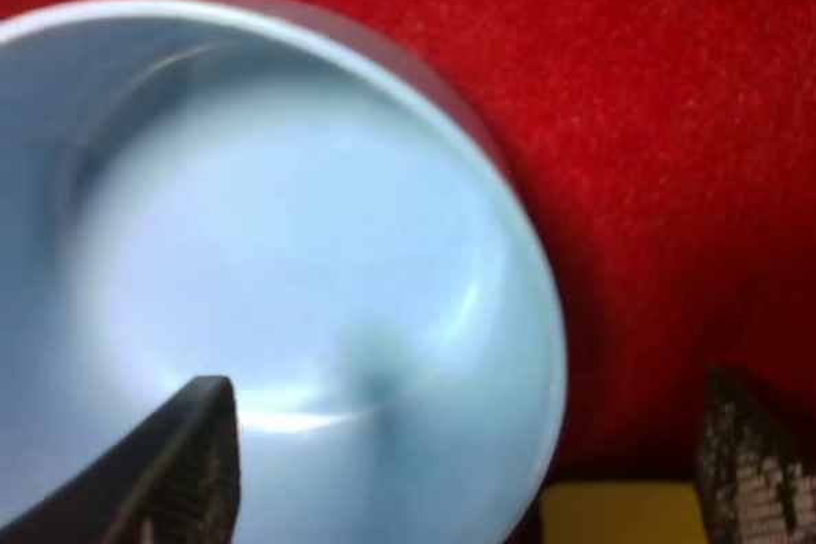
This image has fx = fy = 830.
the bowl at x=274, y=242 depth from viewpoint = 17.3 centimeters
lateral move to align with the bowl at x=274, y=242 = Left: 3.6 centimeters
